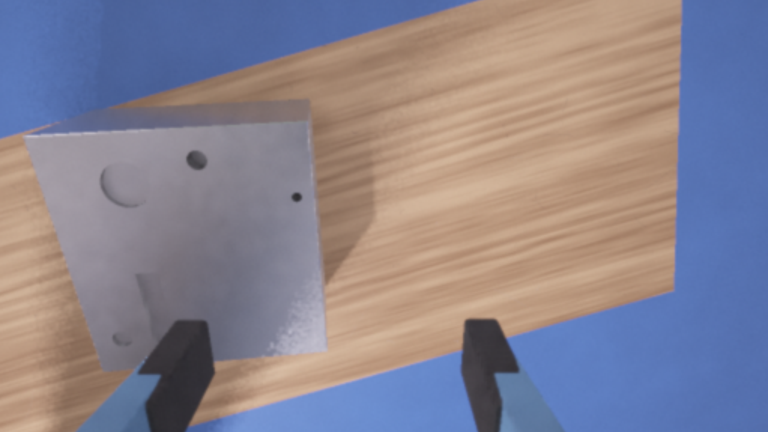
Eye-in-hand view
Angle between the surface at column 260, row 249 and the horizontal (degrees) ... 0
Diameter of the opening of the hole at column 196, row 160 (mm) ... 9
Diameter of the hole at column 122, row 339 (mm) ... 10
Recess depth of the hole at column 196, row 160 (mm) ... 10
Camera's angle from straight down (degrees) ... 23
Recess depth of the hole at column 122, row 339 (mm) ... 3
